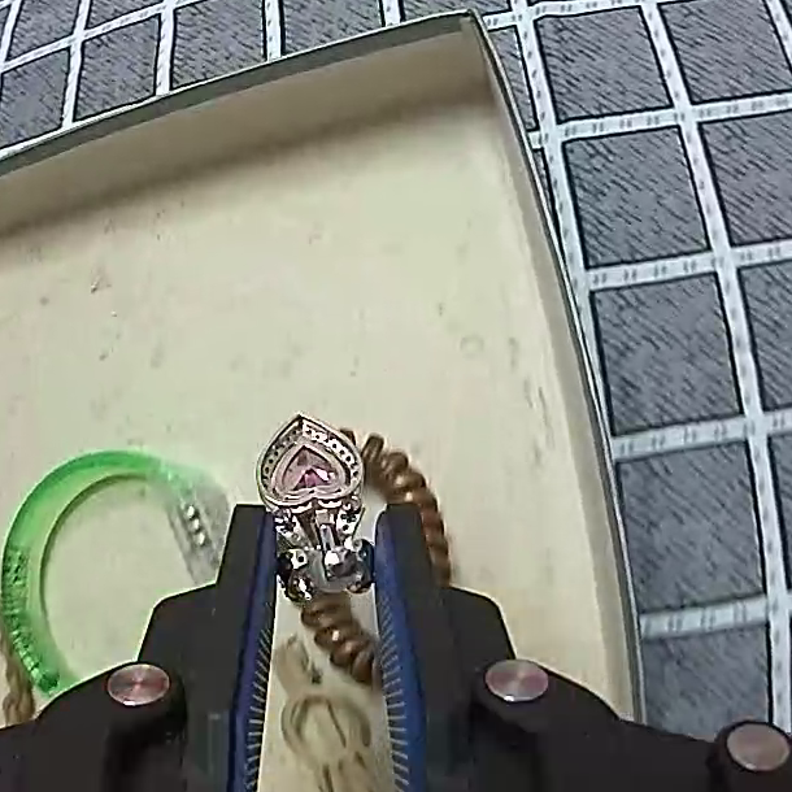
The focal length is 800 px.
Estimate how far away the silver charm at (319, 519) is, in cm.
13.5
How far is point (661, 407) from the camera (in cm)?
17.6
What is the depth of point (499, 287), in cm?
19.7
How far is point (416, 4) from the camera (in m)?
0.232
